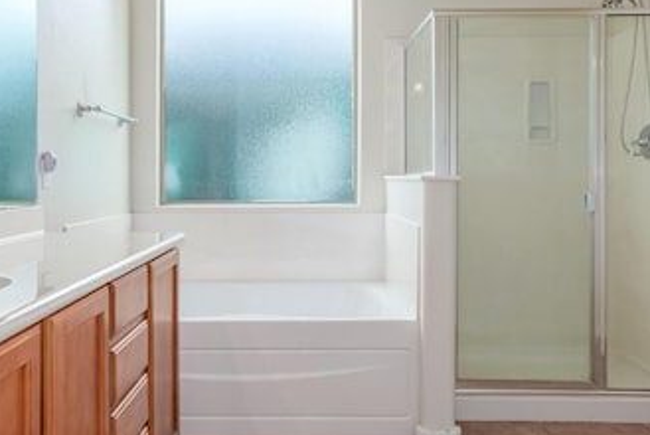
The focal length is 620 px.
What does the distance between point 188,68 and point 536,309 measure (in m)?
2.23

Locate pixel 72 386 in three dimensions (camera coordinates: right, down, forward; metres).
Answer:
(-0.49, 0.32, 1.19)

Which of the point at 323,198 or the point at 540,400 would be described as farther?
the point at 323,198

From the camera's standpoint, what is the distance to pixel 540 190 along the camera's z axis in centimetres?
300

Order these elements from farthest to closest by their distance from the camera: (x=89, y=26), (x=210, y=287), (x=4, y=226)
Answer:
1. (x=210, y=287)
2. (x=89, y=26)
3. (x=4, y=226)

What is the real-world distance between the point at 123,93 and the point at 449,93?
1.68 meters

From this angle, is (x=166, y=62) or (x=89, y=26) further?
(x=166, y=62)

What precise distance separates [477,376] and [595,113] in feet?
4.30

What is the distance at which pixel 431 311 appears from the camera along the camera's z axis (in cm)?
250

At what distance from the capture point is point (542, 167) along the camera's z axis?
9.75ft

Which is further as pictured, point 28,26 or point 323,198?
point 323,198

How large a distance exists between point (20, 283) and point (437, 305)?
1688mm

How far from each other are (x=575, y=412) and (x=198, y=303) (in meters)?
1.82

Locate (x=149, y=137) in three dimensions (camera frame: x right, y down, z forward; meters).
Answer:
(-0.99, -0.45, 3.39)

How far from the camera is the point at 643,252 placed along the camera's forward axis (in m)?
3.01

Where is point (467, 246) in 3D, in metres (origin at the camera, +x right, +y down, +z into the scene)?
(0.67, 0.13, 3.02)

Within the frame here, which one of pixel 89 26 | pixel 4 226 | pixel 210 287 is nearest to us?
pixel 4 226

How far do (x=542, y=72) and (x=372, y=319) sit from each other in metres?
1.41

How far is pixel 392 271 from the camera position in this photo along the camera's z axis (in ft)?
10.7

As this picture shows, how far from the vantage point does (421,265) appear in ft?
8.26

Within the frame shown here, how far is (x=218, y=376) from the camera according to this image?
8.35ft

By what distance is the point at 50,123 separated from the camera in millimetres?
2230

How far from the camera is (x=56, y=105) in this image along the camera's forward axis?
2.29m
